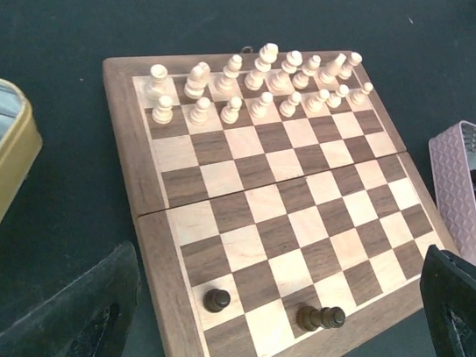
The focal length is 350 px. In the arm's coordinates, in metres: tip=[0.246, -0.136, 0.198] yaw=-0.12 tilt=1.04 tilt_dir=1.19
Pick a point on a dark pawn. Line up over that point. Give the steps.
Dark pawn: pixel (216, 299)
Spot straight below the gripper: (181, 316)
Error right in the picture ≈ 0.018 m
Error up in the picture ≈ 0.009 m
Picture right, in the arm's axes = (cos(yaw), sin(yaw)) = (cos(-0.12), sin(-0.12)) = (0.993, -0.120)
Picture up, in the arm's axes = (-sin(yaw), cos(yaw)) = (0.120, 0.993)
Move = error right · picture right + error up · picture up = 0.018 · (0.993, -0.120) + 0.009 · (0.120, 0.993) = (0.019, 0.007) m
New position = tip + move = (0.246, -0.136) + (0.019, 0.007) = (0.265, -0.129) m
Distance to move = √(0.019² + 0.007²) = 0.02025 m
Already lined up (within 0.02 m)? 0.02025 ≥ 0.02, so no
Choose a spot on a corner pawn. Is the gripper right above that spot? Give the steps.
Corner pawn: pixel (161, 113)
Spot straight below the gripper: (181, 316)
Error right in the picture ≈ -0.040 m
Error up in the picture ≈ 0.145 m
Picture right, in the arm's axes = (cos(yaw), sin(yaw)) = (cos(-0.12), sin(-0.12)) = (0.993, -0.120)
Picture up, in the arm's axes = (-sin(yaw), cos(yaw)) = (0.120, 0.993)
Move = error right · picture right + error up · picture up = -0.040 · (0.993, -0.120) + 0.145 · (0.120, 0.993) = (-0.022, 0.149) m
New position = tip + move = (0.246, -0.136) + (-0.022, 0.149) = (0.224, 0.013) m
Distance to move = √((-0.022)² + 0.149²) = 0.151 m
Lined up (within 0.02 m)? 0.151 ≥ 0.02, so no
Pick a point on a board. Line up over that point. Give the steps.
Board: pixel (287, 212)
Spot straight below the gripper: (181, 316)
Error right in the picture ≈ 0.076 m
Error up in the picture ≈ 0.084 m
Picture right, in the arm's axes = (cos(yaw), sin(yaw)) = (cos(-0.12), sin(-0.12)) = (0.993, -0.120)
Picture up, in the arm's axes = (-sin(yaw), cos(yaw)) = (0.120, 0.993)
Move = error right · picture right + error up · picture up = 0.076 · (0.993, -0.120) + 0.084 · (0.120, 0.993) = (0.086, 0.074) m
New position = tip + move = (0.246, -0.136) + (0.086, 0.074) = (0.332, -0.062) m
Distance to move = √(0.086² + 0.074²) = 0.113 m
Already lined up (within 0.02 m)? 0.113 ≥ 0.02, so no
